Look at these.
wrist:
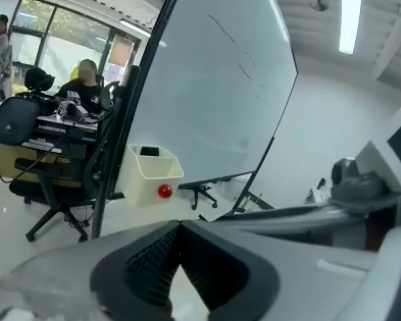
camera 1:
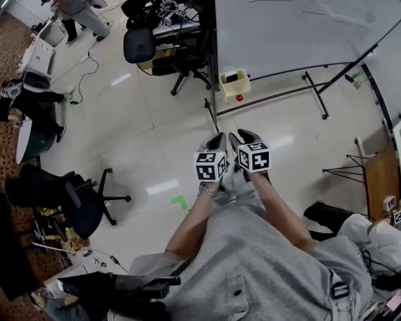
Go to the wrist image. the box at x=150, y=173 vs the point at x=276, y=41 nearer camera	The box at x=150, y=173
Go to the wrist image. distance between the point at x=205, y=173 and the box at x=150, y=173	30.5 centimeters
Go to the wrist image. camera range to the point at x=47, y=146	50.8 centimeters
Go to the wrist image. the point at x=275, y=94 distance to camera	80.3 centimeters
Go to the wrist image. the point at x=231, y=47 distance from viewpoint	38.9 centimeters
